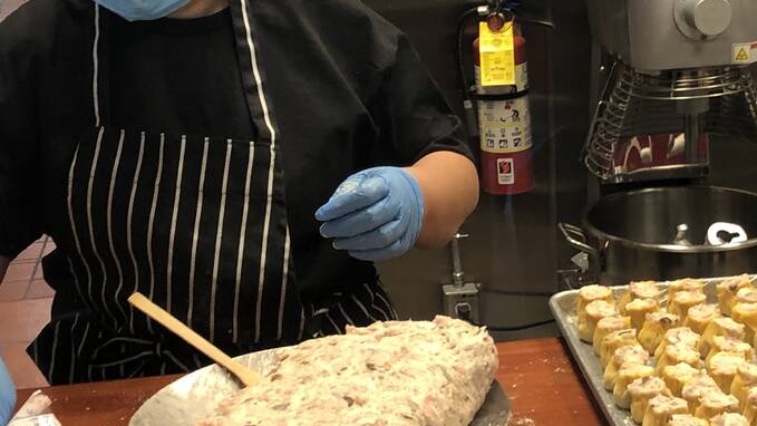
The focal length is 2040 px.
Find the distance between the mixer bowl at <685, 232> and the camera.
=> approximately 353 cm
